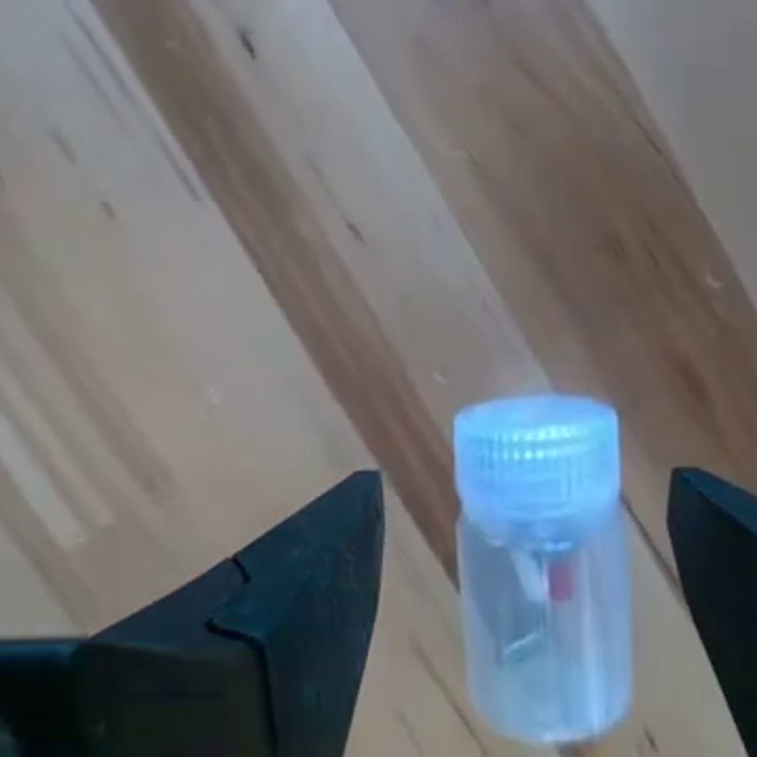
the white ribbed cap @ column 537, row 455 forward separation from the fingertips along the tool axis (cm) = 1
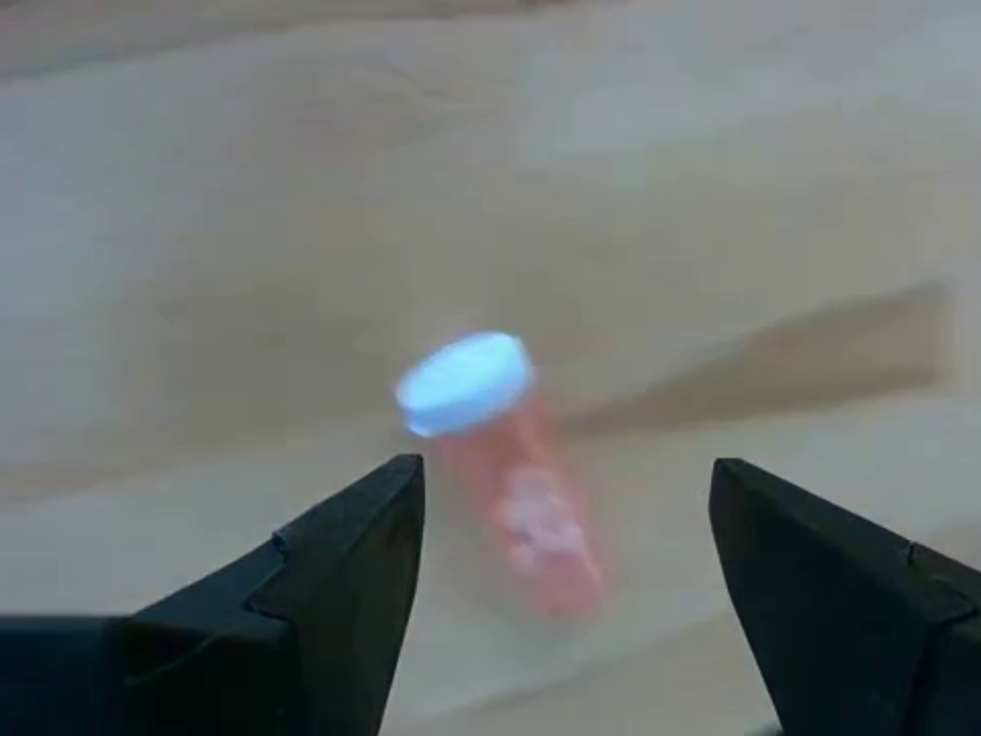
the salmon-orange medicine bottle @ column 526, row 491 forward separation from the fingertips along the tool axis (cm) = 5
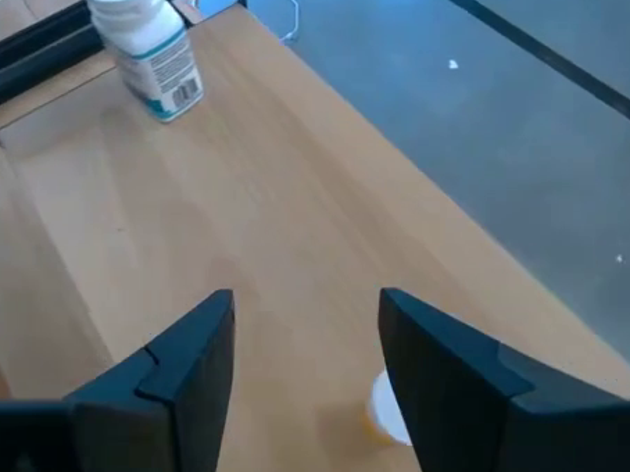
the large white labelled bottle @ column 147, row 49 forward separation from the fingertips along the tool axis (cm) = 17
